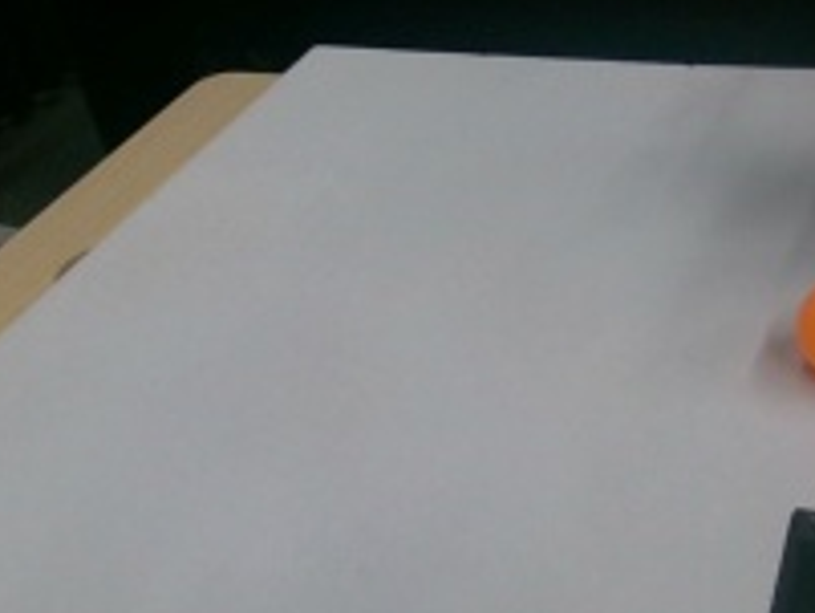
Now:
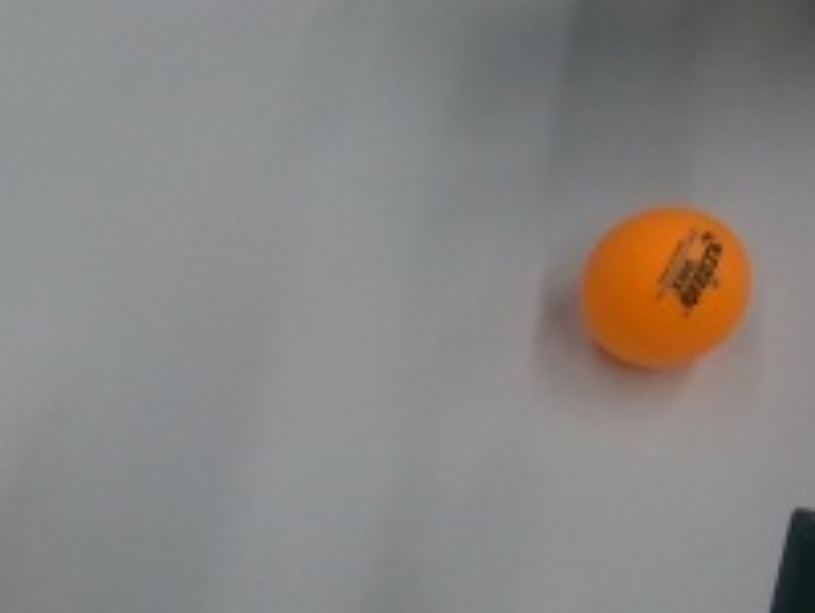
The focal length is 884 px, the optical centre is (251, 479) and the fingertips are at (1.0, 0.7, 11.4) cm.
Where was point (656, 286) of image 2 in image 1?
out of view
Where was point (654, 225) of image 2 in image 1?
out of view
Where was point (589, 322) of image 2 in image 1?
[801, 345]
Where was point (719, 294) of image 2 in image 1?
out of view
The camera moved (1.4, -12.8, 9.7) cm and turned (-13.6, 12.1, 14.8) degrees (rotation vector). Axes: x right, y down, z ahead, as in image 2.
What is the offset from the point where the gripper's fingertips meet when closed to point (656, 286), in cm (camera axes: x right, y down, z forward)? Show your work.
Same point in image 1: out of view, so can't triangulate
Depth by eye: about 21.0 cm
Right of the camera = (x - centre x) * depth / focal length = (656 - 251) * 21.0 / 884 = 9.6 cm
Down from the camera = (y - centre y) * depth / focal length = (286 - 479) * 21.0 / 884 = -4.6 cm
Offset = (right, down, depth) - fingertips = (9.6, -4.6, 21.0) - (1.0, 0.7, 11.4) = (8.6, -5.3, 9.6) cm
Would the fingertips close on that exact spot? no
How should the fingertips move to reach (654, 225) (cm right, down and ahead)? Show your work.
Same point in image 1: out of view, so can't triangulate
Depth by eye: about 21.4 cm
Right of the camera = (x - centre x) * depth / focal length = (654 - 251) * 21.4 / 884 = 9.8 cm
Down from the camera = (y - centre y) * depth / focal length = (225 - 479) * 21.4 / 884 = -6.1 cm
Offset = (right, down, depth) - fingertips = (9.8, -6.1, 21.4) - (1.0, 0.7, 11.4) = (8.8, -6.8, 10.0) cm
Would the fingertips close on that exact spot? no
